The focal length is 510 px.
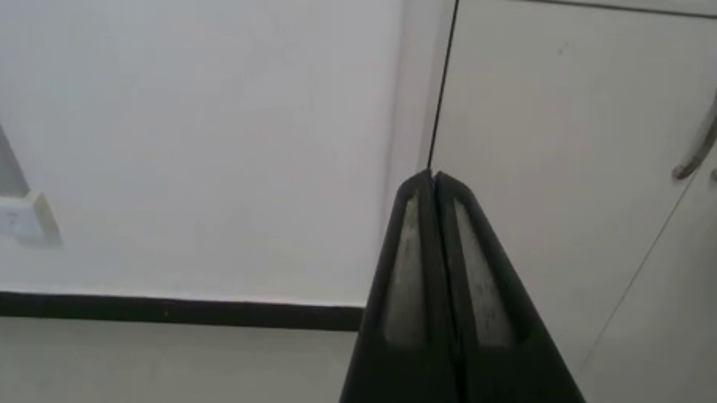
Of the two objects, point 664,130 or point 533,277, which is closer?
point 664,130

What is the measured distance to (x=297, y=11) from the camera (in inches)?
27.00

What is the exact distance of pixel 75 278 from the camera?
990mm

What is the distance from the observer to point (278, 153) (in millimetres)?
817

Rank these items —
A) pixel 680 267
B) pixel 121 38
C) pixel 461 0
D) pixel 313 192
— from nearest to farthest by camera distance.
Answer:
pixel 461 0 → pixel 680 267 → pixel 121 38 → pixel 313 192

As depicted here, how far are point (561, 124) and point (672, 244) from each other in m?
0.224

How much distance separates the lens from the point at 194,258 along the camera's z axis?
95.9 cm

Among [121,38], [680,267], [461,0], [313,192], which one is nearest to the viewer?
[461,0]

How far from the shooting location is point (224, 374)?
0.983 m

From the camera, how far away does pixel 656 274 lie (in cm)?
56.6

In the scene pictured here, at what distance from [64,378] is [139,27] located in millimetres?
666

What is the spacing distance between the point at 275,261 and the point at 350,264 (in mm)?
141

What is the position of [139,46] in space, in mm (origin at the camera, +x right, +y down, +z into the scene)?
(-300, -213, 718)

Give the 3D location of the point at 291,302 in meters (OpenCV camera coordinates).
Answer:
(-0.135, 0.204, 1.032)

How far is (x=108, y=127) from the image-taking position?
79.3 centimetres

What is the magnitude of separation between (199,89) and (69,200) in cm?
32.4

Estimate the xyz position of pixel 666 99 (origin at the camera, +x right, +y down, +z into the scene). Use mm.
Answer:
(271, -90, 428)

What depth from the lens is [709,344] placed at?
0.657 m

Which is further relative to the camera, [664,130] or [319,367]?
[319,367]

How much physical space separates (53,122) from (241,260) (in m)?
0.373

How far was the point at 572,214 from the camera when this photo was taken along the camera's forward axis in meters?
0.509

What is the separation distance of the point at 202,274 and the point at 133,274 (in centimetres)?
12.8

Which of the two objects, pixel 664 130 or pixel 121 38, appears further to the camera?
pixel 121 38
